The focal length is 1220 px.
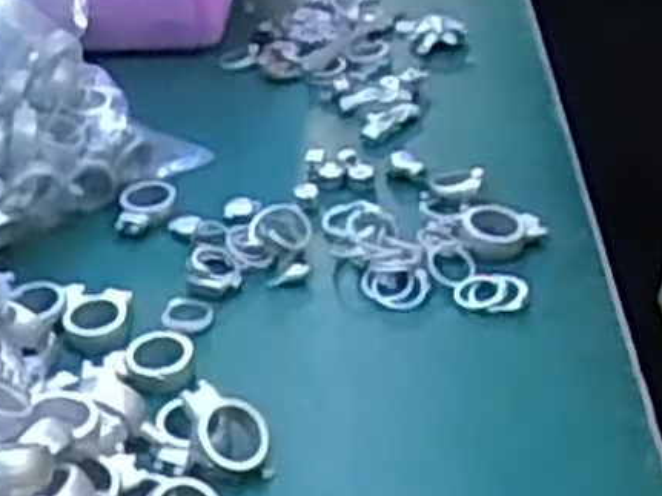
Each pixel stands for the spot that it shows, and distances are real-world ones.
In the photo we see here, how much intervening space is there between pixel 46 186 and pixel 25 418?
19.8 cm

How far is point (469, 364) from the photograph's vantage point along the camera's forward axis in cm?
45.9

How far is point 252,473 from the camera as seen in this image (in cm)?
41.3

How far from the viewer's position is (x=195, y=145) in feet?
1.915

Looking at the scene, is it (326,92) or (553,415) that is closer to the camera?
(553,415)

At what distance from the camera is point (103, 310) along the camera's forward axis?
1.571 feet

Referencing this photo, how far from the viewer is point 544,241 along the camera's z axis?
0.507 m

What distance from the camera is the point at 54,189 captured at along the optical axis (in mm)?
532

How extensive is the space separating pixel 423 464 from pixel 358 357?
0.200 feet

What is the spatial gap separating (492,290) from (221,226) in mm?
120

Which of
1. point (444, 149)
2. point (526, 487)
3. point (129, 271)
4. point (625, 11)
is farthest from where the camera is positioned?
point (625, 11)

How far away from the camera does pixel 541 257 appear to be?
50.0 cm

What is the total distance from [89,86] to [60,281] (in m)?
0.114

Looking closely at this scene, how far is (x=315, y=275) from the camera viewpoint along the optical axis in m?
0.504

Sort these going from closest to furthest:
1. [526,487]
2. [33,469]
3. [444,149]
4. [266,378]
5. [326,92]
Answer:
[33,469]
[526,487]
[266,378]
[444,149]
[326,92]

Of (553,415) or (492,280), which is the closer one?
(553,415)

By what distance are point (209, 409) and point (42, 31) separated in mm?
235

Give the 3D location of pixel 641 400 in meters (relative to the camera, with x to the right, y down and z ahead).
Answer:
(0.104, 0.051, 0.433)

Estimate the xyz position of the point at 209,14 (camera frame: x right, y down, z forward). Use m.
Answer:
(-0.065, -0.126, 0.650)

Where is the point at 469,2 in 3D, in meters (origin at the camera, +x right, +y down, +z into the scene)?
(0.077, -0.138, 0.690)

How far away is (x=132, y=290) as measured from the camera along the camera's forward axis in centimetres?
48.9

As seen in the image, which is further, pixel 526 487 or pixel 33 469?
pixel 526 487

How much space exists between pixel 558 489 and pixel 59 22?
31.5cm
